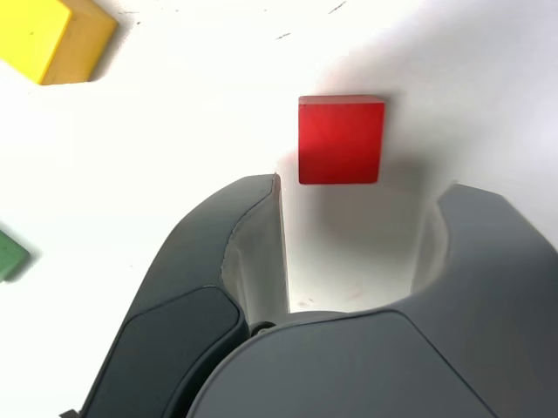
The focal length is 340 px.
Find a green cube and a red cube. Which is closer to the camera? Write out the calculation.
Green cube: at (14, 256), depth: about 24.1 cm
Red cube: at (340, 126), depth: about 16.0 cm
Compare the depths: 16.0 < 24.1
Closer: red cube
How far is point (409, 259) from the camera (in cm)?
23.2
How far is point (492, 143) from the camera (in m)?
0.197
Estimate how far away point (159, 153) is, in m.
0.213
